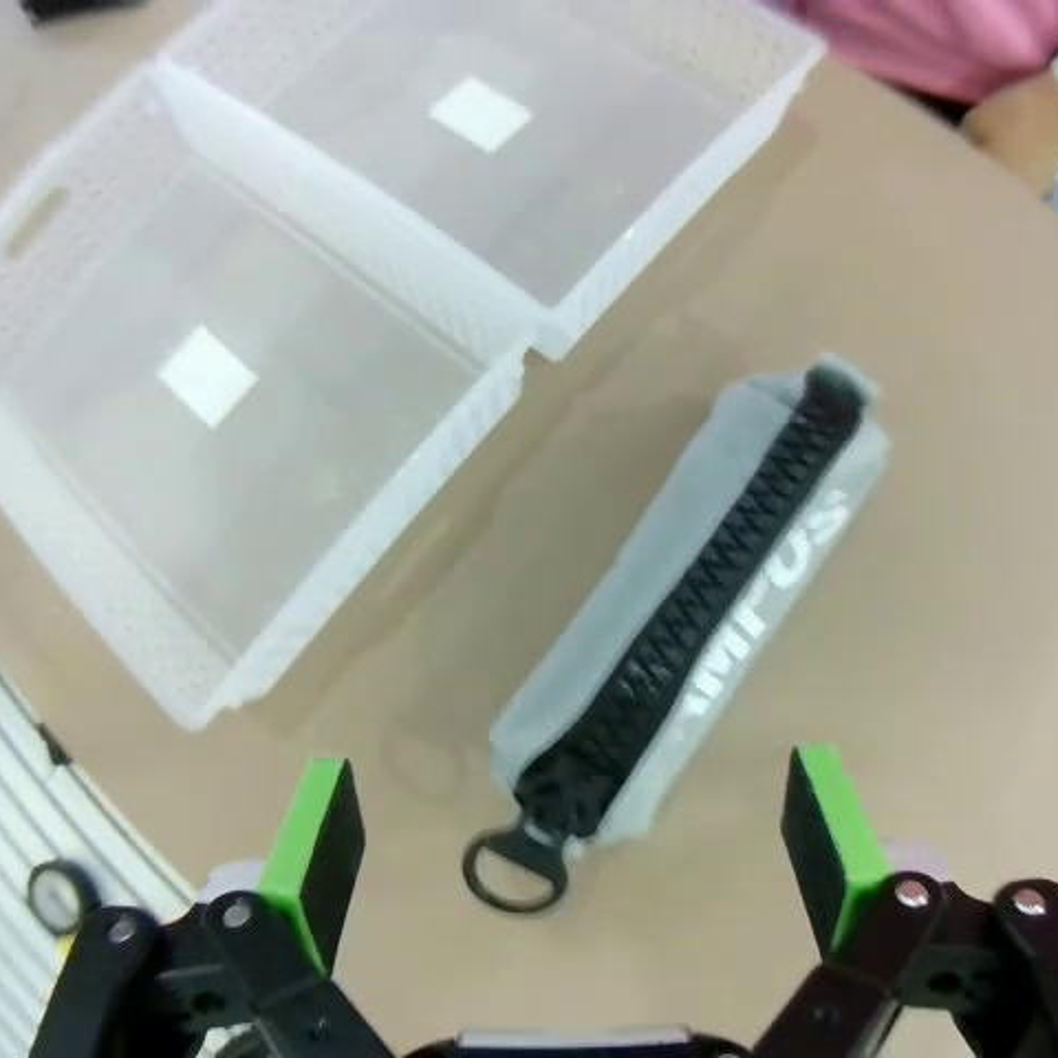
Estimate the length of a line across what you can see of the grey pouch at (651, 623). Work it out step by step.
Actual size ~ 7.7 cm
Opposite edges: (596, 587), (740, 683)
Apparent size = sqrt((740 - 596)**2 + (683 - 587)**2) = 173 px
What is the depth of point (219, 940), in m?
0.090
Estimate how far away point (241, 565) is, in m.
0.368
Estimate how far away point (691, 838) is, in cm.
34.2
